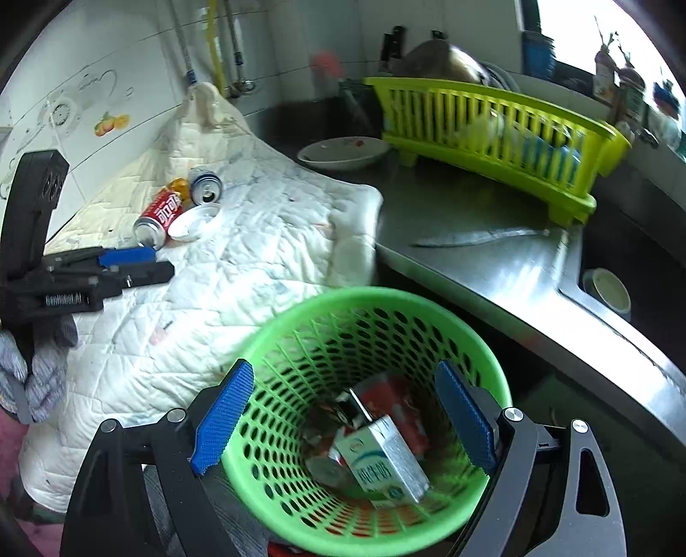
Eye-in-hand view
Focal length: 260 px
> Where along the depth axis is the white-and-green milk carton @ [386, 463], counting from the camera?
~9 inches
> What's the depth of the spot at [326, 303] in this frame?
~12 inches
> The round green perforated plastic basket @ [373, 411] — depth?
~11 inches
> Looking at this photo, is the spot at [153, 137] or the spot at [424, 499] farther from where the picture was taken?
the spot at [153, 137]
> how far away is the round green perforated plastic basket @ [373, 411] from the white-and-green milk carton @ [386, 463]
~3 inches
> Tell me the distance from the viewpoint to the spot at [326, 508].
~8 inches
